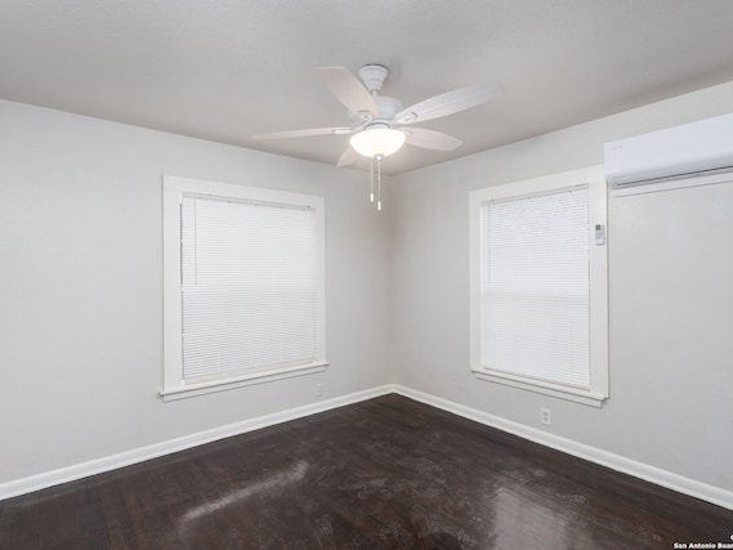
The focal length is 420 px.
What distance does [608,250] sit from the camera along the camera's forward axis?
3.02m

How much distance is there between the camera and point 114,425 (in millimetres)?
3099

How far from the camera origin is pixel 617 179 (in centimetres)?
283

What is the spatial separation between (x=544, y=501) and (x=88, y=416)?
3.12 meters

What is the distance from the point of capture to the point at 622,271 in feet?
9.69

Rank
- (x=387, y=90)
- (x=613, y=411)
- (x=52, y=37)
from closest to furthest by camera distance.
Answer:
(x=52, y=37) < (x=387, y=90) < (x=613, y=411)

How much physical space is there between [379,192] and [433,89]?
2.27m

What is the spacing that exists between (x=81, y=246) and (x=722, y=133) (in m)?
4.13

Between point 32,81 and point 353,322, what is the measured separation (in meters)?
3.21

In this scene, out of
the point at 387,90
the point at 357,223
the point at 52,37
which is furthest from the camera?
the point at 357,223

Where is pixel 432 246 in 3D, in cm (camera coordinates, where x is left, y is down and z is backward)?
(-69, -30, -439)

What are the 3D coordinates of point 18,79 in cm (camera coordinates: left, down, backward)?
(197, -111, -240)

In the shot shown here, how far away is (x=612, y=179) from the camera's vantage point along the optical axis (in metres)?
2.85

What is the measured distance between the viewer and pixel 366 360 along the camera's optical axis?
15.3ft

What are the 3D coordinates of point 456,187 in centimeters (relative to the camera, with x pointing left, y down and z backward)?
(-89, -86, -412)

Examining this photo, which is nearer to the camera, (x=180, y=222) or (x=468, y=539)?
(x=468, y=539)

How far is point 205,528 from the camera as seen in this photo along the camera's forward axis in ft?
7.72

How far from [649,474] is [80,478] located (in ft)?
12.8

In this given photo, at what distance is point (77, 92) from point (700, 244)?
3.96 m

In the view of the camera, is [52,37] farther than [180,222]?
No

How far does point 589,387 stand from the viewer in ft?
10.3

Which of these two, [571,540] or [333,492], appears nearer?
[571,540]

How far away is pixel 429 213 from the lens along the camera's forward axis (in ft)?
14.4
